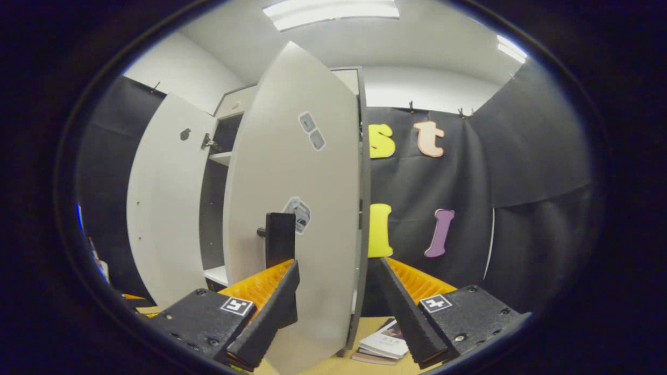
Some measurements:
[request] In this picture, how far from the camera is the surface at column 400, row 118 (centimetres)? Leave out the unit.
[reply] 91.5
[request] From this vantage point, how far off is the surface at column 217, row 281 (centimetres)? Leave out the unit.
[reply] 37.1
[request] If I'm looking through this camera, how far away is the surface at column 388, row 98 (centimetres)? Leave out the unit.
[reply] 100.5
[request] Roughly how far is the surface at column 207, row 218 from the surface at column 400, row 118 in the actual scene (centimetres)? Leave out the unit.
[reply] 111.5
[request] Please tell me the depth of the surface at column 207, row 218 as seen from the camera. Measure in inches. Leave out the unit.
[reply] 17.8
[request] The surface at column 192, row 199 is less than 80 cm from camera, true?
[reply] yep
